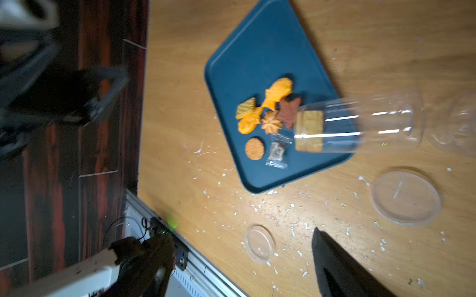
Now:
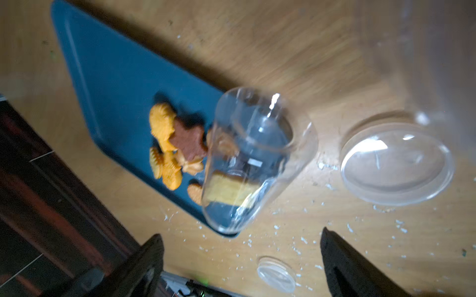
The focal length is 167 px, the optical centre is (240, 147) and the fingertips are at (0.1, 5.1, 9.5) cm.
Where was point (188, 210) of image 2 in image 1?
[233, 154]
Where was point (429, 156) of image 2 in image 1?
[425, 206]
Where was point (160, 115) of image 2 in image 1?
[285, 85]
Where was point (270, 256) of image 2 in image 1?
[265, 227]
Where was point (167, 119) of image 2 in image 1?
[288, 90]
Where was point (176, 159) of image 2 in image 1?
[264, 115]
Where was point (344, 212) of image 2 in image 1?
[352, 217]
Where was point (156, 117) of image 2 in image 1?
[282, 84]
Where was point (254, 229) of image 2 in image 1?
[272, 198]
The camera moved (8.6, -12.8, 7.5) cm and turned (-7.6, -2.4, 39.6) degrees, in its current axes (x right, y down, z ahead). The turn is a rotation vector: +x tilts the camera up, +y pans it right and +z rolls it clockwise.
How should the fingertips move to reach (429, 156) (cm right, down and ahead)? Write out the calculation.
In image 1: (425, 206)
Lens distortion: small
Without the rotation = (425, 206) rotated by (7.6, 2.4, -39.6) degrees = (431, 46)
Parallax in y = 46 - 156 = -110 px
Pixels from centre = 46 - 147 = -101 px
Depth = (focal length · move down - pixels from centre · move ahead) / parallax = (167 · (-12.8) - (-101) · 7.5) / (-110) = (-2137.6 - (-757.5)) / (-110) = -1380.1 / (-110) = 12.5 cm
Right of the camera = (x - centre x) · depth / focal length = (429 - 240) · 12.5 / 167 = 14.1 cm
Down from the camera = (y - centre y) · depth / focal length = (156 - 147) · 12.5 / 167 = 0.7 cm
From the fingertips = (right, down, depth) - fingertips = (14.1, 0.7, 12.5) - (0.1, 5.1, 9.5) = (14.0, -4.4, 3.0) cm
Between the fingers? no
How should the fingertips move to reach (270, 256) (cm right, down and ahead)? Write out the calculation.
In image 1: (265, 227)
Lens distortion: small
Without the rotation = (265, 227) rotated by (7.6, 2.4, -39.6) degrees = (307, 169)
Parallax in y = 169 - 256 = -87 px
Pixels from centre = 169 - 147 = 22 px
Depth = (focal length · move down - pixels from centre · move ahead) / parallax = (167 · (-12.8) - 22 · 7.5) / (-87) = (-2137.6 - 165) / (-87) = -2302.6 / (-87) = 26.5 cm
Right of the camera ≈ 4.7 cm
Down from the camera ≈ 16.3 cm
From the fingertips = (right, down, depth) - fingertips = (4.7, 16.3, 26.5) - (0.1, 5.1, 9.5) = (4.6, 11.2, 17.0) cm
Between the fingers? no
